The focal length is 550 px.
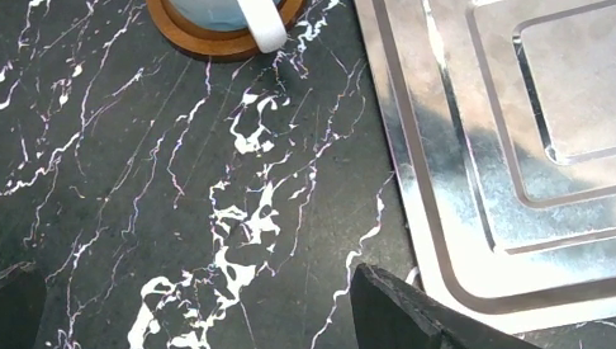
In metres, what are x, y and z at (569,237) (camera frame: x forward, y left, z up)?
(0.326, -0.142, -0.036)

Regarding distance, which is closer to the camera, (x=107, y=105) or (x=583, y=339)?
(x=583, y=339)

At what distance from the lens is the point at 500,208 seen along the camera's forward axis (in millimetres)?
331

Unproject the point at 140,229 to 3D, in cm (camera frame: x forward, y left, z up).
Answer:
(34.2, 10.8, -3.5)

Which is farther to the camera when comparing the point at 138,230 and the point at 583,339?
the point at 138,230

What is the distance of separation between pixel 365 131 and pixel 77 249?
199 millimetres

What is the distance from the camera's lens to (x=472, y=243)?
327mm

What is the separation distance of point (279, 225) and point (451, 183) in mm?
103

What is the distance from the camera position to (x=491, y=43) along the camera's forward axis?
35.2 cm

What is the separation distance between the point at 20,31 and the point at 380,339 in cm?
36.7

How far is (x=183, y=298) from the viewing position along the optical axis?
1.087ft

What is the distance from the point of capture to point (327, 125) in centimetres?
34.9

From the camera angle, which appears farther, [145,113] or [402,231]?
[145,113]

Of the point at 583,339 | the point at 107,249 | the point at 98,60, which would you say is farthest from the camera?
the point at 98,60

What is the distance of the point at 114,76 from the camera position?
14.40 inches

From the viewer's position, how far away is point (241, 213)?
0.34 meters

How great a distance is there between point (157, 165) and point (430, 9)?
196 mm

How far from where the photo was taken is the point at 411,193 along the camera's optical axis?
33.2 cm

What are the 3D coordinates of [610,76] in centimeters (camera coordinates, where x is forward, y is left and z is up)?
(34.4, -16.9, 5.4)

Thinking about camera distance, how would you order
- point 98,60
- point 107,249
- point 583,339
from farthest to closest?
point 98,60
point 107,249
point 583,339

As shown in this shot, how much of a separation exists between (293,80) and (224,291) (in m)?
0.14

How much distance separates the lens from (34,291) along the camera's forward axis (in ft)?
0.45

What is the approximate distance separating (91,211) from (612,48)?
12.91 inches
